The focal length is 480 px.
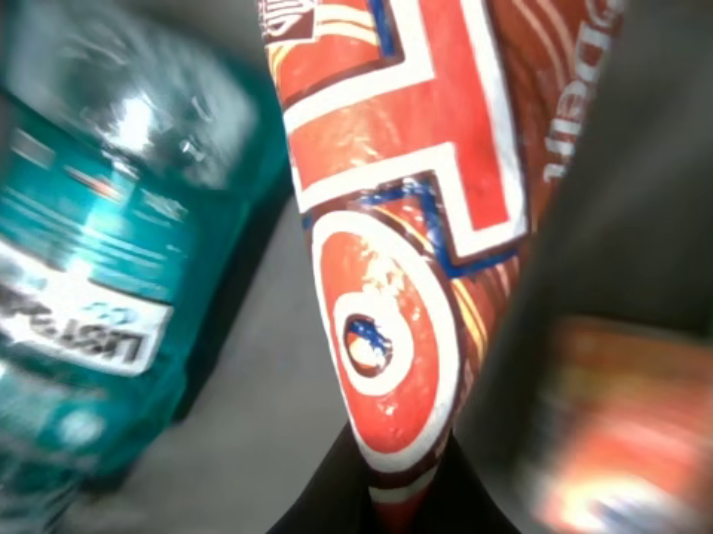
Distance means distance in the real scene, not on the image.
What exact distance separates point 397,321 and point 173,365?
118 mm

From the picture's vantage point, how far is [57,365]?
14.4 cm

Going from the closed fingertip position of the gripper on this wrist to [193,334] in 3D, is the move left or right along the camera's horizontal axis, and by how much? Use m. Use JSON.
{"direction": "left", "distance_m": 0.059}

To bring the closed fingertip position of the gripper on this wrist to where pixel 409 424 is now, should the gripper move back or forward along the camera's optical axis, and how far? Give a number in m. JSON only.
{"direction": "back", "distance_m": 0.032}

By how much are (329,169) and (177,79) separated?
8.5 centimetres

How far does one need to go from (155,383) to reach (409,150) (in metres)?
0.128

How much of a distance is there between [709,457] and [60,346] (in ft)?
0.688

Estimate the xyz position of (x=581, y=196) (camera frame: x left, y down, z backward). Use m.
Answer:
(-0.079, -0.025, -0.163)

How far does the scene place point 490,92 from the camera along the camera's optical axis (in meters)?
0.061

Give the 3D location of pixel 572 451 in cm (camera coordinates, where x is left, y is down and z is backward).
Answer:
(-7.4, 6.4, -16.0)

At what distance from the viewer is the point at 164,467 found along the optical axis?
19.2 cm

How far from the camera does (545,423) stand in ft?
0.559

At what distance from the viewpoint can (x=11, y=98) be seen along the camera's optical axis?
0.439ft

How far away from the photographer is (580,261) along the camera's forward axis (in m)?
0.168

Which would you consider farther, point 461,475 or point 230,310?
point 230,310

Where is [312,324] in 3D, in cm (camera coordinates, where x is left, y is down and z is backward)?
(1.6, 2.1, -17.7)

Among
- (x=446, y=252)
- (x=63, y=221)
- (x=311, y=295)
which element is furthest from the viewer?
(x=311, y=295)

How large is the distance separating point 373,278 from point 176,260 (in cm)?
9.7

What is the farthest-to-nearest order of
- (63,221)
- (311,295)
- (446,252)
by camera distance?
(311,295) → (63,221) → (446,252)

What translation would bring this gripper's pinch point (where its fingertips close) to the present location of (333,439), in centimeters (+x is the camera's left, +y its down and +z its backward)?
(1.4, 3.2, -9.1)

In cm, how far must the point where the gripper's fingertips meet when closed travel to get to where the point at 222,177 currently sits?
8.7

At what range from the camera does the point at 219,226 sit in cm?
14.8

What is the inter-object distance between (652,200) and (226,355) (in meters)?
0.163

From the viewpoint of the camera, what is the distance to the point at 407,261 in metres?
0.062

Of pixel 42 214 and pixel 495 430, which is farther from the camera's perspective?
pixel 495 430

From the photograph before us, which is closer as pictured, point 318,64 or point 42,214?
point 318,64

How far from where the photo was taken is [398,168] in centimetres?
6.2
